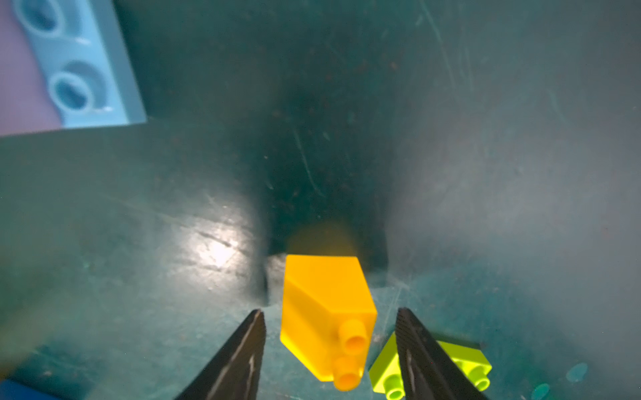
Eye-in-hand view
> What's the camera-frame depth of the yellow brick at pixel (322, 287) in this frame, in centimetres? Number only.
8.0
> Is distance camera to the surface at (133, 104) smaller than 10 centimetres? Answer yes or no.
Yes
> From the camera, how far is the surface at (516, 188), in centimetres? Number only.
10.1
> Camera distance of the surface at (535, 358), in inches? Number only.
5.8
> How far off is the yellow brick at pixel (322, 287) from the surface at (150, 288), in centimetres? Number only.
7.3
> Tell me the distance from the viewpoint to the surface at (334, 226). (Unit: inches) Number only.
3.7
